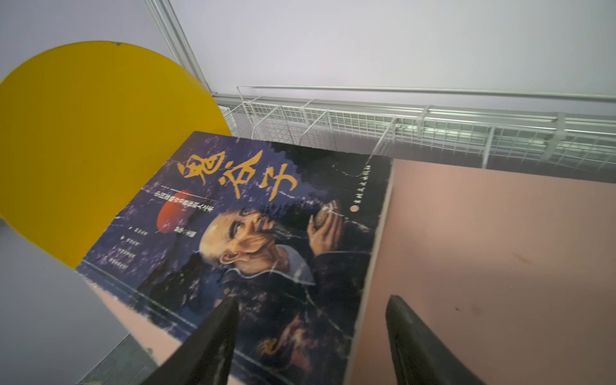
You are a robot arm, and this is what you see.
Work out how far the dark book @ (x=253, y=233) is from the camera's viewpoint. It's 13.1 cm away.
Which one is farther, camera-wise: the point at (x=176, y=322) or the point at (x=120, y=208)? The point at (x=120, y=208), I'd say.
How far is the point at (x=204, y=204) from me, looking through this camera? That's 15.6 cm.
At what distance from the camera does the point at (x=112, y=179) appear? The camera is 19.5 cm from the point at (x=112, y=179).
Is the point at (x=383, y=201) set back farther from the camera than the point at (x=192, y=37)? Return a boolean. false
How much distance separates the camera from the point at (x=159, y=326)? Depth: 11.4 cm.
